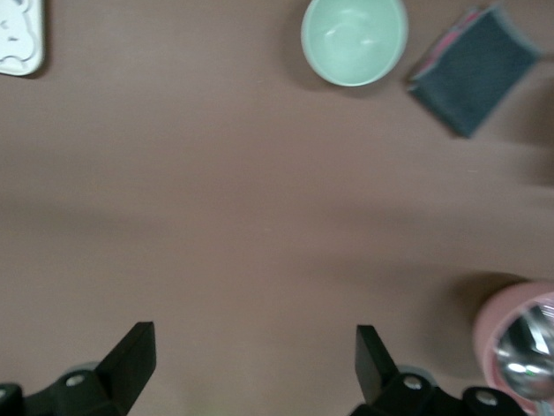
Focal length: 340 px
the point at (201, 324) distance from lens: 55.9 centimeters
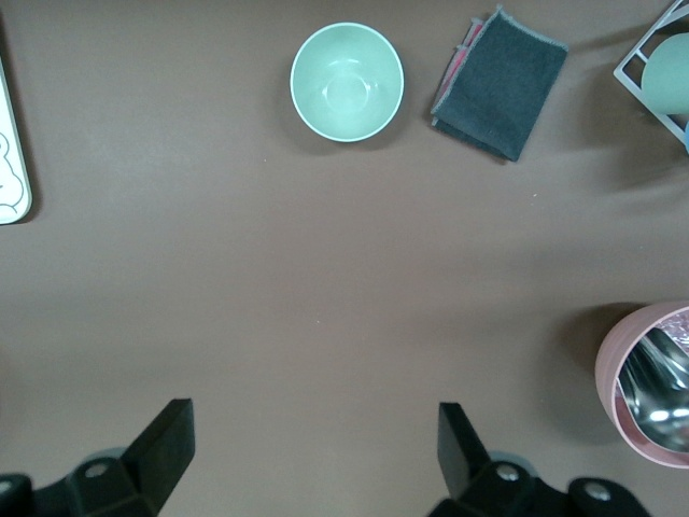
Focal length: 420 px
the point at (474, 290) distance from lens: 53.3 centimeters
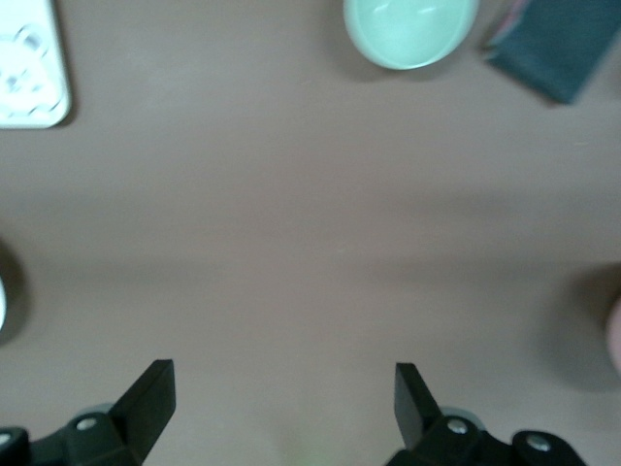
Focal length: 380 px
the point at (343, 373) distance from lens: 55.2 centimeters
